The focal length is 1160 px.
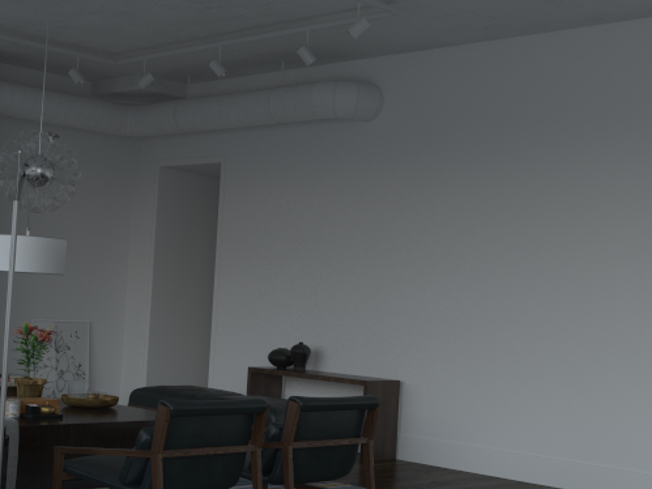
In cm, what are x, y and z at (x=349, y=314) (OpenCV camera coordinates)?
(19, 58, 952)

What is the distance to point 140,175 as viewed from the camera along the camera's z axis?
11684 millimetres

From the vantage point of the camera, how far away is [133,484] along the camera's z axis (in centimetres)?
560

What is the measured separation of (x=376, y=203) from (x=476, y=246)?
1.08 m

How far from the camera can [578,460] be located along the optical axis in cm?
792

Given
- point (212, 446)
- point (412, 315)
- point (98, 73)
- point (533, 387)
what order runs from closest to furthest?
point (212, 446) → point (533, 387) → point (412, 315) → point (98, 73)

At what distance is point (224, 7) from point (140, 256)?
401cm

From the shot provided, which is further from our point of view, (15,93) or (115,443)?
(15,93)

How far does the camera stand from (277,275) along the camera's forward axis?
10160mm

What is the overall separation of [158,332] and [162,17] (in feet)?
12.8

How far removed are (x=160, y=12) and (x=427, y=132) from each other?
2253 millimetres

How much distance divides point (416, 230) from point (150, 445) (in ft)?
13.3

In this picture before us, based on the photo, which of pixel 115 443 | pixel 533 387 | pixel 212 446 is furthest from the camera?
pixel 533 387

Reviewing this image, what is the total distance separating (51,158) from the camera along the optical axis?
7.92m

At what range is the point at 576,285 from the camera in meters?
8.04

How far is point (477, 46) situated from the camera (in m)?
8.80

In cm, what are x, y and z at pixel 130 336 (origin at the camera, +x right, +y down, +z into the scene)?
(-196, 92, 1160)

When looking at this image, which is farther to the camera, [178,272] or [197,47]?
[178,272]

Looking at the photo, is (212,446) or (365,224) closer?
(212,446)

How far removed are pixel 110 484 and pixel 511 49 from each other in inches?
181

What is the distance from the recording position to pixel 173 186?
457 inches

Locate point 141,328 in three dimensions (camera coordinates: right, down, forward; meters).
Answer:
(-1.83, 0.84, 11.48)

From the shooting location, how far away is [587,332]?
7949 mm
